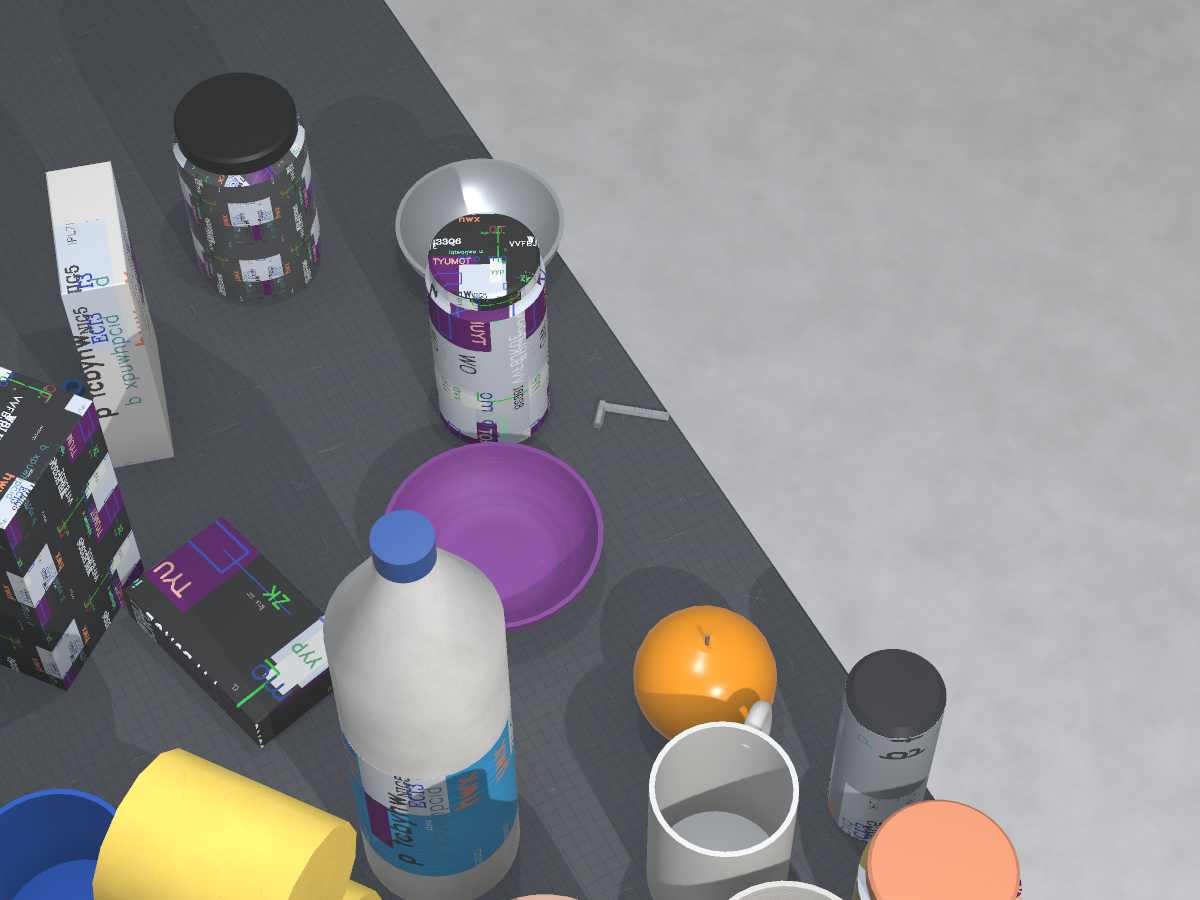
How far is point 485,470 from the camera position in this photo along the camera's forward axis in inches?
57.70

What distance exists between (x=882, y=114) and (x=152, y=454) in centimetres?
136.2

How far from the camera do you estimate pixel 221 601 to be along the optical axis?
55.15 inches

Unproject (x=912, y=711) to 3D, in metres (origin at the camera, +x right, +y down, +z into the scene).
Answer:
(0.162, 0.136, 1.240)

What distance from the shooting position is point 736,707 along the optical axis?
4.354 feet

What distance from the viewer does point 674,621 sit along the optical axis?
1347mm

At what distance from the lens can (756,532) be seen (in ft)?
7.687

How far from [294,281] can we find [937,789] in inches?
35.83

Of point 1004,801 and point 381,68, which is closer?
point 381,68

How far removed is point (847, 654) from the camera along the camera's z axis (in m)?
2.264

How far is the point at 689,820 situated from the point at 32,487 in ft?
1.335

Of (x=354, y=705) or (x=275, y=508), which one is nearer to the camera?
(x=354, y=705)

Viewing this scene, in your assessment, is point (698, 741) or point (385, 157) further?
point (385, 157)

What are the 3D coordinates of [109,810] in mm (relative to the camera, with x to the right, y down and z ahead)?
(-259, 191, 1263)

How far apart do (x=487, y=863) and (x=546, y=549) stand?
0.225 meters

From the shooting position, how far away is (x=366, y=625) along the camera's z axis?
1.120 metres

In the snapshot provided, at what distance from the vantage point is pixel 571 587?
4.660 ft

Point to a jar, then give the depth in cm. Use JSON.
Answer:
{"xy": [247, 186], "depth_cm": 146.6}
